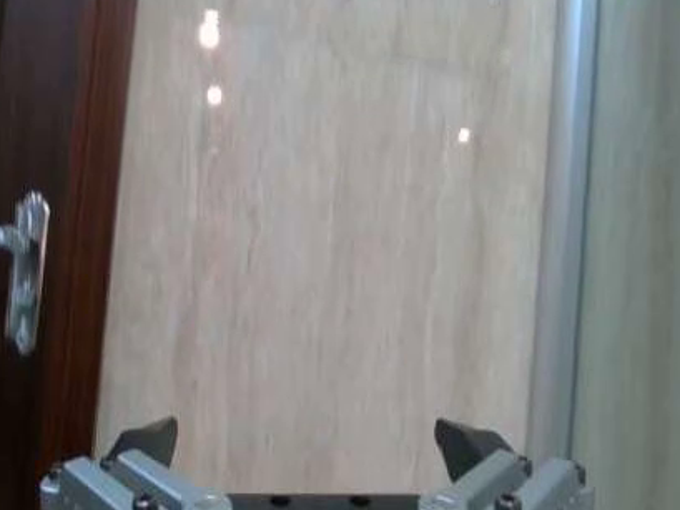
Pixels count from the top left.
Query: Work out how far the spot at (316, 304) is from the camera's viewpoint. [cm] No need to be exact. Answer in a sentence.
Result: Looking through the camera, the spot at (316, 304) is about 64 centimetres away.
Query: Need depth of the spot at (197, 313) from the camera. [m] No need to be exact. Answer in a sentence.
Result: The spot at (197, 313) appears at a camera distance of 0.61 metres.
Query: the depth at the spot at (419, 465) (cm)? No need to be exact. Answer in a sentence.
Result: The range from the camera to the spot at (419, 465) is 66 centimetres.
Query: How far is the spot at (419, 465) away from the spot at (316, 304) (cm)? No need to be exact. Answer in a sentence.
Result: In the real scene, the spot at (419, 465) and the spot at (316, 304) are separated by 19 centimetres, point to point.
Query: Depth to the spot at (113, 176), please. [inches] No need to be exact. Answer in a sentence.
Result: The camera sees the spot at (113, 176) at a depth of 23 inches.
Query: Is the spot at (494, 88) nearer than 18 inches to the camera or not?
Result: nope
